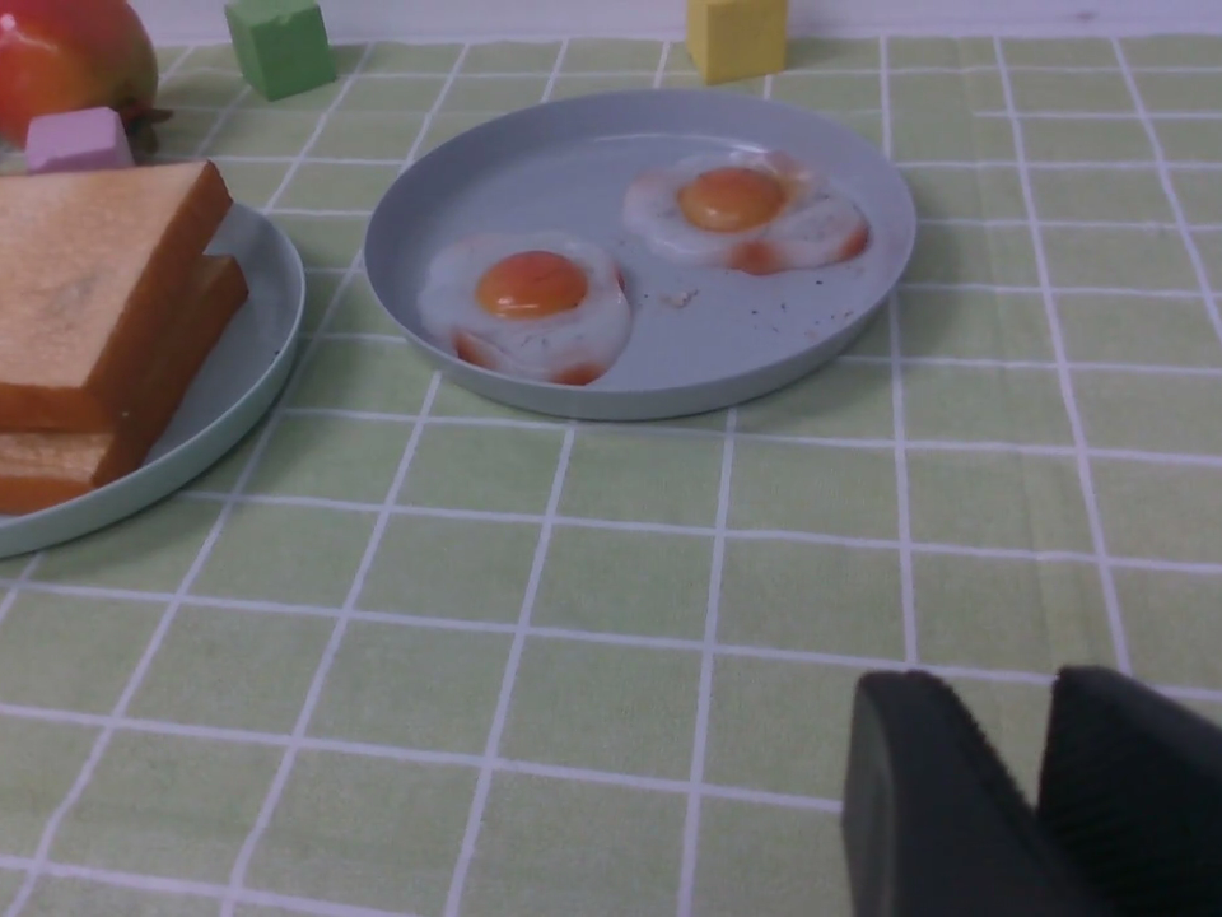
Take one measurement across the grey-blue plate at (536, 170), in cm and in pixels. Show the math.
Physical size ≈ 18.3 cm
Opposite edges: (366, 264), (912, 245)
Size in pixels = √((912 - 366)² + (264 - 245)²) = 546 px
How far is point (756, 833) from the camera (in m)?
0.25
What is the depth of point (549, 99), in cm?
50.8
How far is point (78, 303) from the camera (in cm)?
34.5
